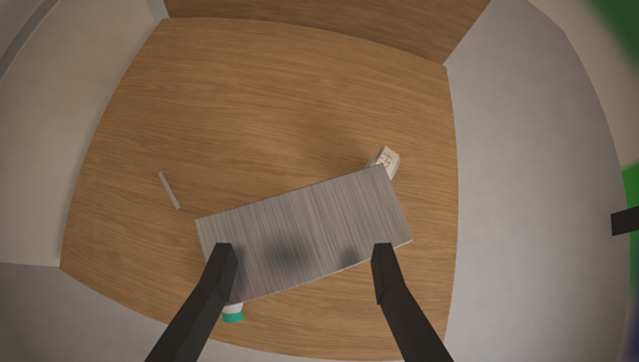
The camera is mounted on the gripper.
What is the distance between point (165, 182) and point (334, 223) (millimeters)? Approximately 341mm
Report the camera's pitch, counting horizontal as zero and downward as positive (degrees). Approximately 72 degrees
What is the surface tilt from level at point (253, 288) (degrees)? Approximately 0 degrees
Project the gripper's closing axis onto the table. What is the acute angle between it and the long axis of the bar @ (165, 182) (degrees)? Approximately 52 degrees
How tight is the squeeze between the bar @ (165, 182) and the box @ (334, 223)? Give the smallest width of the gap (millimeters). Approximately 124mm
